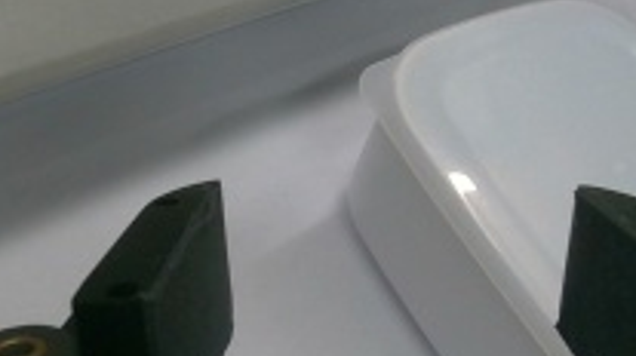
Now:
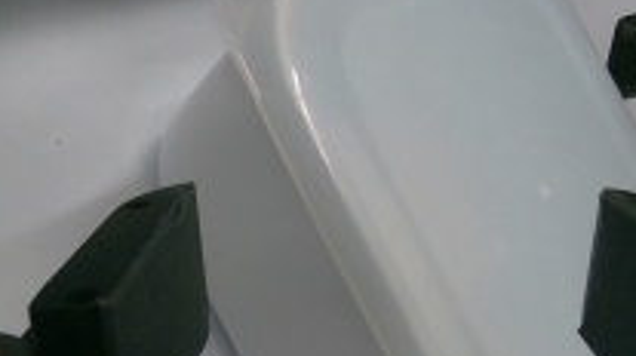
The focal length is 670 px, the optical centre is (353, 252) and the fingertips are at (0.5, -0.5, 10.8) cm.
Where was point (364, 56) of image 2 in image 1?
[462, 98]
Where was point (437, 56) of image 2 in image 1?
[524, 89]
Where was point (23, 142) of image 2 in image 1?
[263, 198]
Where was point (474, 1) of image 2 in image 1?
[554, 46]
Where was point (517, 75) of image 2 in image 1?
[599, 92]
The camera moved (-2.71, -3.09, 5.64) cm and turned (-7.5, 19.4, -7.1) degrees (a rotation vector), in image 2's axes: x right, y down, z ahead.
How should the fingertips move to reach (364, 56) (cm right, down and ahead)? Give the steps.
Same point in image 1: (462, 98)
Lens distortion: small
With the camera's turn undone = (462, 98) rotated by (7.5, -19.4, 7.1) degrees = (258, 3)
Disparity in x = 258 - 364 = -106 px
Pixels from centre = 258 - 353 = -95 px
Depth = (focal length * move right - pixels from centre * move ahead) / disparity = (670 * (-2.71) - (-95) * 5.64) / (-106) = (-1815.7 - (-535.8)) / (-106) = -1279.9 / (-106) = 12.1 cm
Right of the camera = (x - centre x) * depth / focal length = (364 - 353) * 12.1 / 670 = 0.2 cm
Down from the camera = (y - centre y) * depth / focal length = (56 - 252) * 12.1 / 670 = -3.5 cm
Offset = (right, down, depth) - fingertips = (0.2, -3.5, 12.1) - (0.5, -0.5, 10.8) = (-0.3, -3.0, 1.3) cm
Between the fingers? no
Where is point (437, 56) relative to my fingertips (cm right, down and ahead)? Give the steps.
Same point in image 1: (524, 89)
Lens distortion: small
With the camera's turn undone = (524, 89) rotated by (7.5, -19.4, 7.1) degrees = (320, 8)
Disparity in x = 320 - 437 = -117 px
Pixels from centre = 320 - 353 = -33 px
Depth = (focal length * move right - pixels from centre * move ahead) / disparity = (670 * (-2.71) - (-33) * 5.64) / (-117) = (-1815.7 - (-186.12)) / (-117) = -1629.58 / (-117) = 13.9 cm
Right of the camera = (x - centre x) * depth / focal length = (437 - 353) * 13.9 / 670 = 1.7 cm
Down from the camera = (y - centre y) * depth / focal length = (56 - 252) * 13.9 / 670 = -4.1 cm
Offset = (right, down, depth) - fingertips = (1.7, -4.1, 13.9) - (0.5, -0.5, 10.8) = (1.2, -3.6, 3.1) cm
Between the fingers? no
